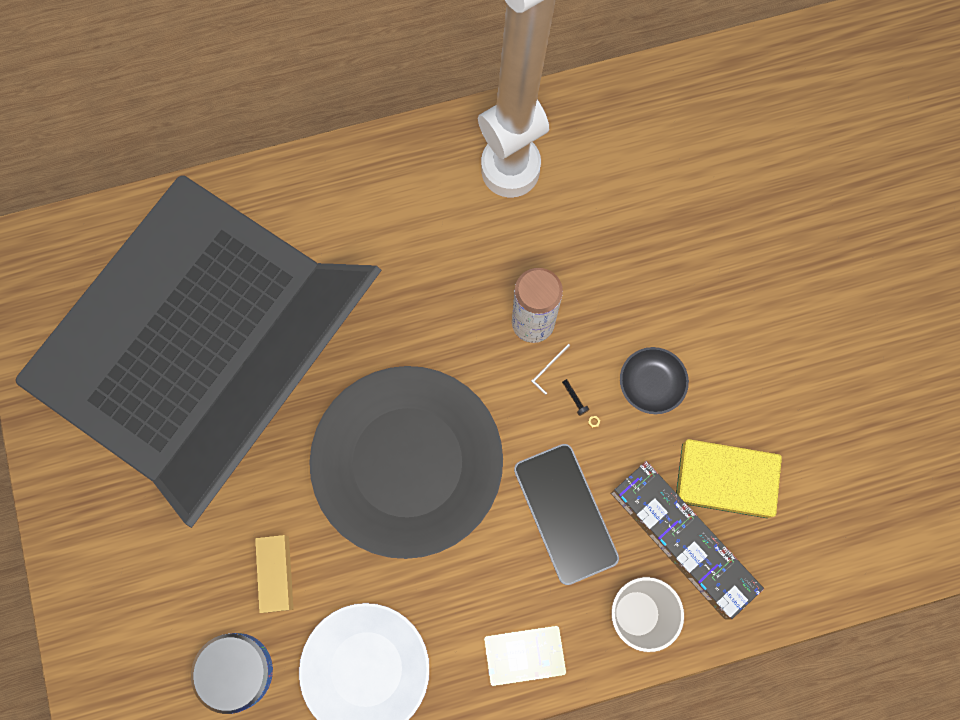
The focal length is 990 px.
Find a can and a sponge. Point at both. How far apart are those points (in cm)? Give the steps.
Can: at (231, 673), depth ≈ 109.2 cm
Sponge: at (729, 478), depth ≈ 114.8 cm
Difference across the image ≈ 59.9 cm
Depth difference = 114.8 − 109.2 = 5.6 cm
Distance = √(difference across the image² + depth difference²) = √(59.9² + 5.6²) = 60.2 cm
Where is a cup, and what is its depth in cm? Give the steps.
Location: (647, 614)
Edges: (648, 578), (648, 651)
Span in the image = 651 − 578 = 73 px
Physical span ≈ 7.7 cm
Depth = focal length × physical span / span in the image = 990 × 7.7 / 73 = 104.4 cm
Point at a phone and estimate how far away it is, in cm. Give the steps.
Location: (566, 514)
Edges: (541, 453), (591, 574)
Span in the image = √((591 − 541)² + (574 − 453)²) = 131 px
Physical span ≈ 15.1 cm
Depth = focal length × physical span / span in the image = 990 × 15.1 / 131 = 114.1 cm
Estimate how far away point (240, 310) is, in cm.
121.5
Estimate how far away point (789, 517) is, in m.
1.165
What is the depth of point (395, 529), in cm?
115.4
